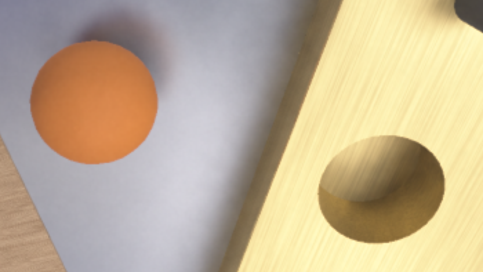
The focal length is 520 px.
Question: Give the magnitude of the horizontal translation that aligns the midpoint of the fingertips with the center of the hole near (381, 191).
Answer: around 5.3 centimeters

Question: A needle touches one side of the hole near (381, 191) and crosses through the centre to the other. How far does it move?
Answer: around 4.0 centimeters

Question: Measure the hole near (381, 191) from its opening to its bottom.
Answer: around 2.5 centimeters

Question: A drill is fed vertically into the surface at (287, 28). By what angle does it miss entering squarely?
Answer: around 0 degrees

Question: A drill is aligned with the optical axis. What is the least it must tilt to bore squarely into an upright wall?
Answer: around 64 degrees

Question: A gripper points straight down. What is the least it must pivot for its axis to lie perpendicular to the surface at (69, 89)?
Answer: around 35 degrees

